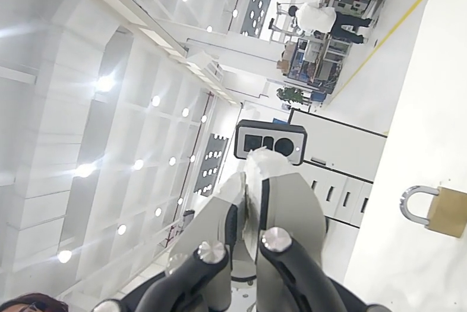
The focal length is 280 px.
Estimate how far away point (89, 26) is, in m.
3.380
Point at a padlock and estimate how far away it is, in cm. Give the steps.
Pixel: (447, 212)
Opposite edges: (428, 229), (440, 186)
Span in pixels = sqrt((440 - 428)**2 + (229 - 186)**2) = 45 px
True span ~ 4.5 cm
Depth = focal length * true span / span in pixels = 280 * 4.5 / 45 = 28.0 cm
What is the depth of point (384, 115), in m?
2.880
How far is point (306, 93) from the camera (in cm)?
636.3
